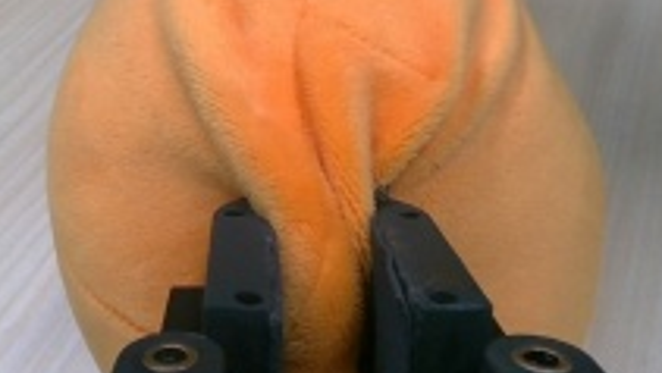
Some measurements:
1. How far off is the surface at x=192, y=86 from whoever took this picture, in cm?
9.8 cm
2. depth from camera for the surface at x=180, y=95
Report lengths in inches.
4.1 in
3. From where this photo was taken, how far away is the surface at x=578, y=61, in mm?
304 mm
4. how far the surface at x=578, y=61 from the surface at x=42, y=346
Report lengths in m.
0.242 m
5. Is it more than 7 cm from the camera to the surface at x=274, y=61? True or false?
True
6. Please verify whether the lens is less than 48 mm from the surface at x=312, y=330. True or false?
False
